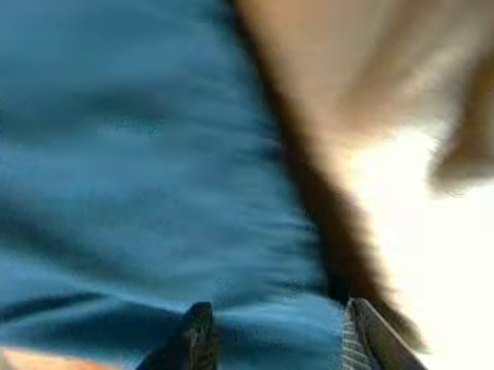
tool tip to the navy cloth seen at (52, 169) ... 10.9cm
